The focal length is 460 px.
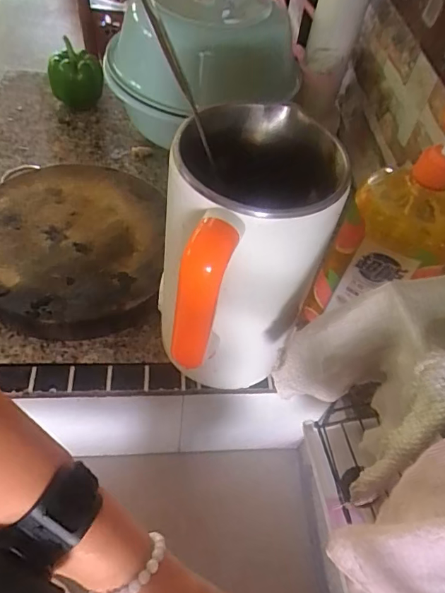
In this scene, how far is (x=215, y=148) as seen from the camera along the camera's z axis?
40.0 centimetres

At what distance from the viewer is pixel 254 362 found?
0.472 m

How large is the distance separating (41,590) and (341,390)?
0.237 metres

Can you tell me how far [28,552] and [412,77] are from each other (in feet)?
2.057

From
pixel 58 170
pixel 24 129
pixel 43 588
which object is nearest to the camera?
pixel 43 588

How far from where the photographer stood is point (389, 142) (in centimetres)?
63.3

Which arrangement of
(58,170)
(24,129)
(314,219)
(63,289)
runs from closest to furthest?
(314,219), (63,289), (58,170), (24,129)

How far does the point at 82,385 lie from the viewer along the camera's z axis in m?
0.497

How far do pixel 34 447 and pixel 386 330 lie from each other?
227 mm

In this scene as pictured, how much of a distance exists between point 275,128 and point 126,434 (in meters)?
0.419

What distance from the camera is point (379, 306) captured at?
27.7 cm

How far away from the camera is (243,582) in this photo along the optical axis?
0.590 meters

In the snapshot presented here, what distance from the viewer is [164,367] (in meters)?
0.521

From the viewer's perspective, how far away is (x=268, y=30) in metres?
0.659

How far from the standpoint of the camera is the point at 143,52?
2.267 ft

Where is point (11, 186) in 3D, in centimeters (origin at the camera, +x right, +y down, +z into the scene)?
(-27.7, -14.5, 60.0)

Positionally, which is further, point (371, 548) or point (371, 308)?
point (371, 308)

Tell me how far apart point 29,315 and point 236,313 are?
9.79 inches

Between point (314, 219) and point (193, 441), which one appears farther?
point (193, 441)

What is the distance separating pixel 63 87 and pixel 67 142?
0.357 ft

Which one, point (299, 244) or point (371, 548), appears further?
point (299, 244)

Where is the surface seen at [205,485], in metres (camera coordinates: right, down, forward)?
(-0.024, 0.266, 0.644)

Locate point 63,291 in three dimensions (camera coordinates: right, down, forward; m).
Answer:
(-0.180, -0.006, 0.518)
